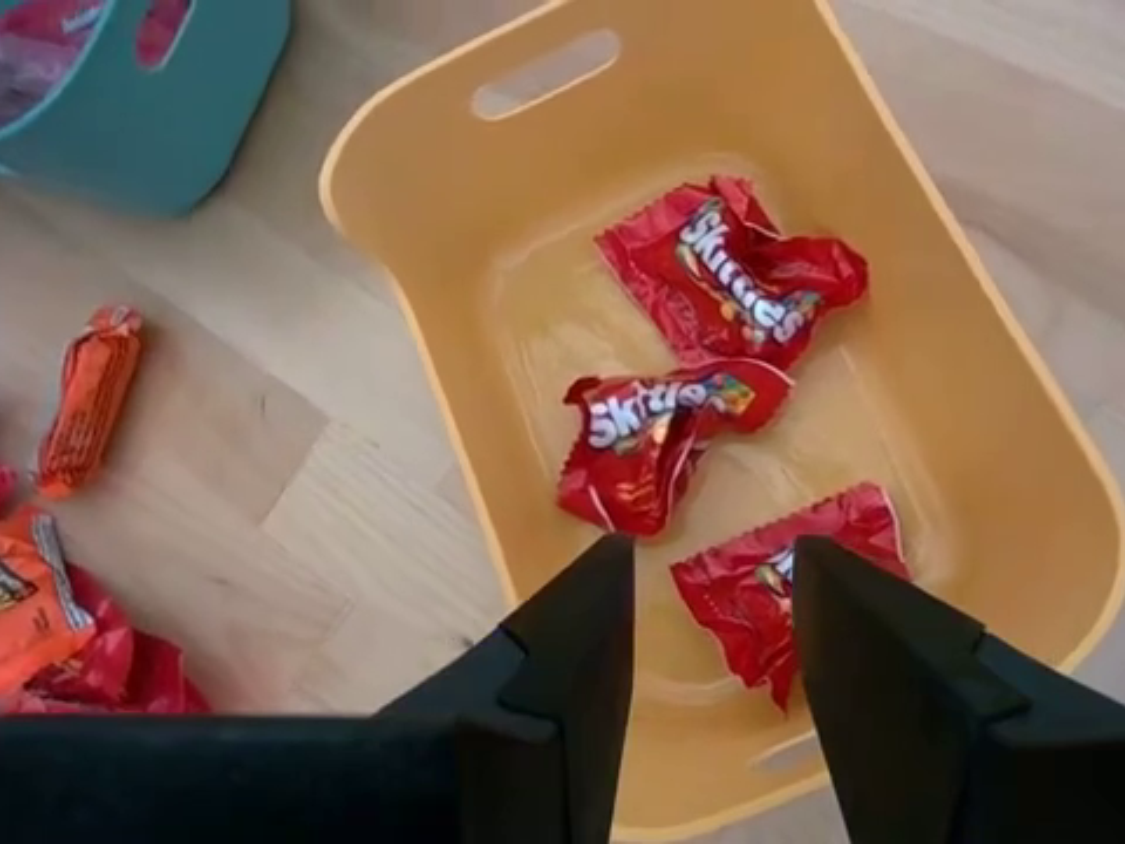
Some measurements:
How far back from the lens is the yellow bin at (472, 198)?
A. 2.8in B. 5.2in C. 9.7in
C
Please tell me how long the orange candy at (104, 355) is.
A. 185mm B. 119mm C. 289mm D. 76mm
D
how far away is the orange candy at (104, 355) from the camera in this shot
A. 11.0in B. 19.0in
A
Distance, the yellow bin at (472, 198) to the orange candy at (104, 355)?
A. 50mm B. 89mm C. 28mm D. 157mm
D
